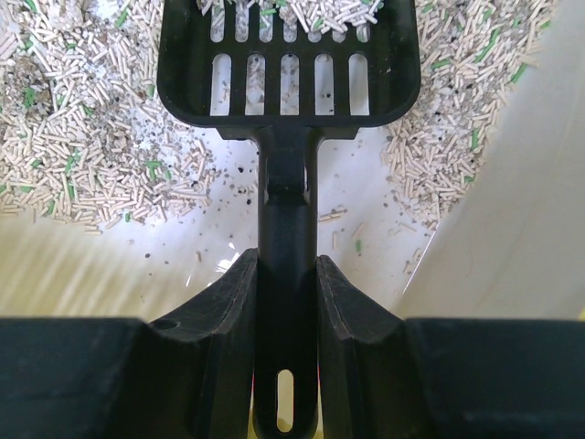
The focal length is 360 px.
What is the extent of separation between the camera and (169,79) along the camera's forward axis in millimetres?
143

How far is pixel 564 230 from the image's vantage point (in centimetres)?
18.9

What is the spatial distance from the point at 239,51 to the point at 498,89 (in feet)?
0.421

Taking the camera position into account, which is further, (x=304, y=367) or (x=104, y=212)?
(x=104, y=212)

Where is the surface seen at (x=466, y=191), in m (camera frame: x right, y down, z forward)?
(0.089, -0.014, 0.183)

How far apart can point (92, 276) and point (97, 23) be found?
0.127m

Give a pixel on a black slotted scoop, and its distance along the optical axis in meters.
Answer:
(288, 64), 0.176 meters

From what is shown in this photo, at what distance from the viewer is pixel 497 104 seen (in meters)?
0.176

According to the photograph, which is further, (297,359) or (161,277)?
(161,277)

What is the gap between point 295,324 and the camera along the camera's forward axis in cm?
12.3

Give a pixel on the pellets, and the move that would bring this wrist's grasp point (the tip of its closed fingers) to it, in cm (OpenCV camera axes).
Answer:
[82,137], offset (-10.2, -5.8, 2.7)

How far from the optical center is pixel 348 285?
10.7 centimetres

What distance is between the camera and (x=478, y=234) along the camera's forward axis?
7.29 inches

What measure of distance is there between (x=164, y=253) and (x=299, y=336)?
0.329 feet

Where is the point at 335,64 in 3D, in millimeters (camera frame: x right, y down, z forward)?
(19, -72, 165)

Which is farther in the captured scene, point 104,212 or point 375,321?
point 104,212

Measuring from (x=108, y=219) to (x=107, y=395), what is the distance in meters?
0.172

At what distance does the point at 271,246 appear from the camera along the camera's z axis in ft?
0.425

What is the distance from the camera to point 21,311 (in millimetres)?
194
